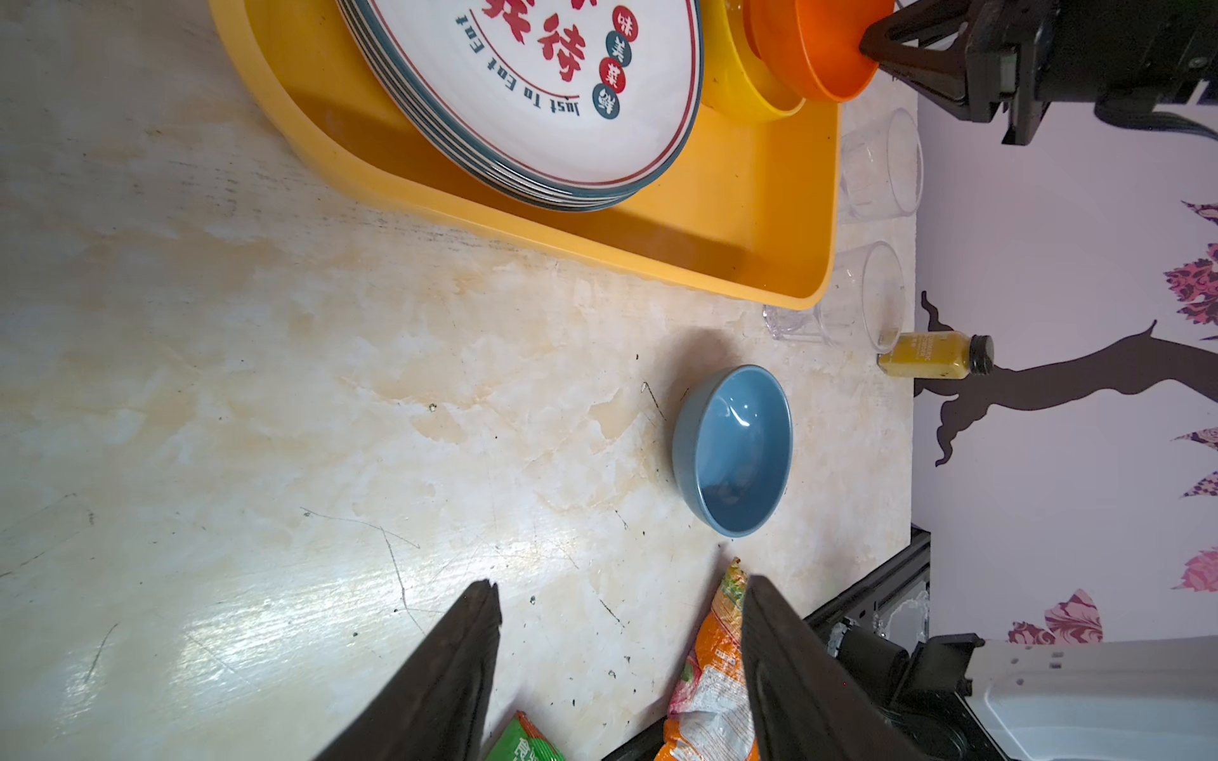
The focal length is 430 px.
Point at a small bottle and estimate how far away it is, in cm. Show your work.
Position in the image: (928, 355)
Edges: (935, 378), (936, 332)
Span in pixels = √((936 − 935)² + (378 − 332)²) = 46 px
Physical span ≈ 5.2 cm
Depth = focal length × physical span / span in pixels = 430 × 5.2 / 46 = 48.6 cm
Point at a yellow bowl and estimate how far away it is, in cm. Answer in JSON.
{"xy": [746, 93], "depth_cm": 27.5}
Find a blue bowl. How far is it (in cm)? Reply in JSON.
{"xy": [733, 439], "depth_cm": 35.5}
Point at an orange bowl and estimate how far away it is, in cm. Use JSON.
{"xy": [801, 56], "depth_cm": 23.7}
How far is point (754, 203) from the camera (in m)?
0.369
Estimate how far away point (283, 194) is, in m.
0.180
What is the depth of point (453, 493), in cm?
22.5
